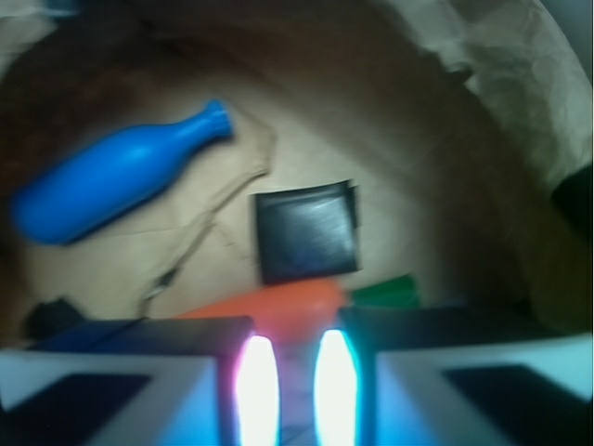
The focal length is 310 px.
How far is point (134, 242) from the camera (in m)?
0.158
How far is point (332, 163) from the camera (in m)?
0.156
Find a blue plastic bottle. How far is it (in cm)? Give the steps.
Location: (118, 172)
Edge pixels: (104, 139), (140, 201)
Size in pixels = sqrt((140 - 104)^2 + (201 - 139)^2) = 72 px
Actual size ≈ 3.4 cm
Depth = focal length * actual size / size in pixels = 310 * 3.4 / 72 = 14.6 cm
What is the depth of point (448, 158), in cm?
13.9
